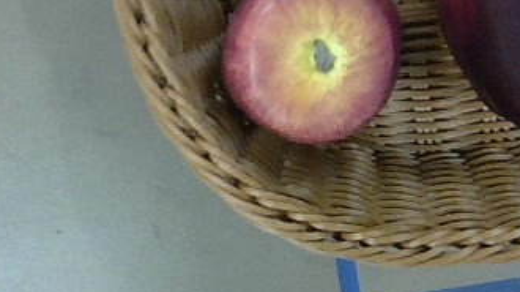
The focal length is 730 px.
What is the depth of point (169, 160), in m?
0.367
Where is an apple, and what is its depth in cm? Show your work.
Pixel: (312, 46)
Edges: (234, 11), (392, 90)
Span in pixels = √((392 − 234)² + (90 − 11)²) = 177 px
True span ≈ 6.9 cm
Depth = focal length × true span ÷ span in pixels = 730 × 6.9 ÷ 177 = 28.5 cm
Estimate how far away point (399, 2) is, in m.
0.344
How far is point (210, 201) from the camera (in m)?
0.371
